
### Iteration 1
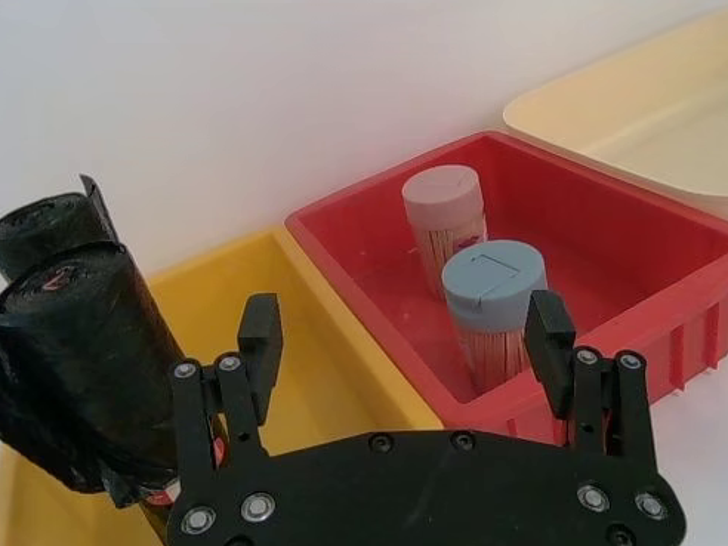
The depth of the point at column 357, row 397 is 34.4 cm.
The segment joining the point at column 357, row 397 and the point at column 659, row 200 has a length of 20.5 cm.
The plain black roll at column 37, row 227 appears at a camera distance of 25.5 cm.
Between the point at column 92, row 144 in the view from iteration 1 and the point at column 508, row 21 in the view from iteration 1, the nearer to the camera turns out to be the point at column 92, row 144 in the view from iteration 1.

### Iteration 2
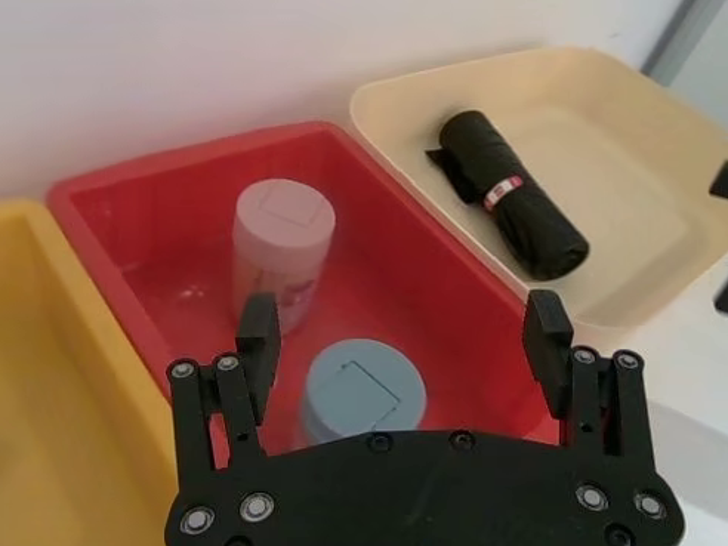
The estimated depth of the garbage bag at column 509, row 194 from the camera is 42.5 cm.
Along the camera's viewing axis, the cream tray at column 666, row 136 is 55.7 cm out.
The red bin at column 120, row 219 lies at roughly 32.4 cm from the camera.

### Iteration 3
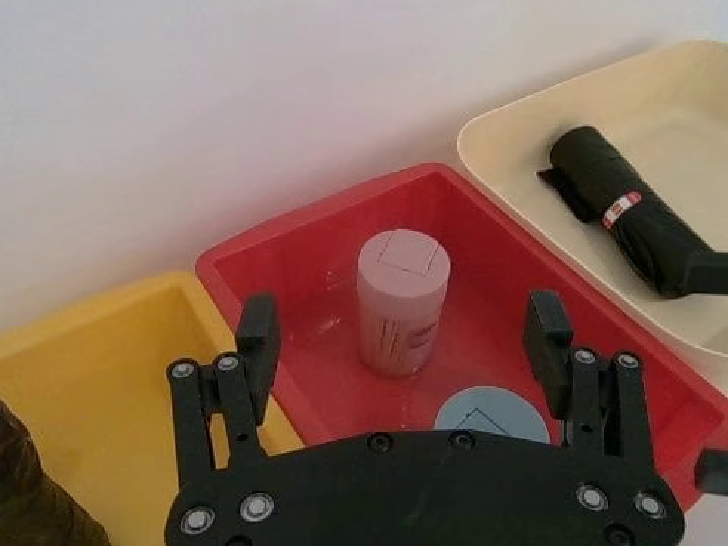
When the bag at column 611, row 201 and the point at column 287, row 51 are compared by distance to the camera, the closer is the point at column 287, row 51.
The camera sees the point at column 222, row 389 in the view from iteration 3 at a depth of 14.7 cm.
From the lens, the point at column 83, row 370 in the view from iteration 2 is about 28.2 cm away.
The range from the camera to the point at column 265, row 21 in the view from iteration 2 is 35.8 cm.
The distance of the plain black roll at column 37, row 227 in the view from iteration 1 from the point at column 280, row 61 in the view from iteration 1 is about 22.4 cm.
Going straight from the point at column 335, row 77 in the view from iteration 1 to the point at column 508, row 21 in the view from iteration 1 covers 16.2 cm.
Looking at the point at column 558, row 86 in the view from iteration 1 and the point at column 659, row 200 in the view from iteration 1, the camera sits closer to the point at column 659, row 200 in the view from iteration 1.
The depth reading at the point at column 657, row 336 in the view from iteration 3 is 30.3 cm.
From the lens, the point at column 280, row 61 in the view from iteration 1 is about 41.7 cm away.
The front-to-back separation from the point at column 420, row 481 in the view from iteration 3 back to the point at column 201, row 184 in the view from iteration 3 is 24.0 cm.
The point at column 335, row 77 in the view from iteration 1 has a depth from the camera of 43.8 cm.
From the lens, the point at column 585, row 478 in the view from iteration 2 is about 11.1 cm away.
